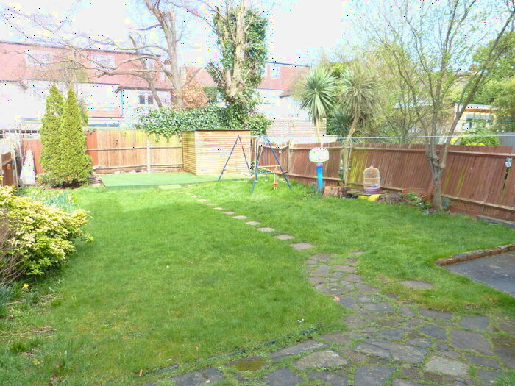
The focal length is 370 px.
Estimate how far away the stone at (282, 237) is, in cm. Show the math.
Edge pixels: (274, 237), (293, 237)
Actual size ≈ 34.1 cm
Apparent size = 293 − 274 = 19 px
Distance from the camera = focal length × actual size ÷ apparent size = 370 × 34.1 ÷ 19 = 664.1 cm
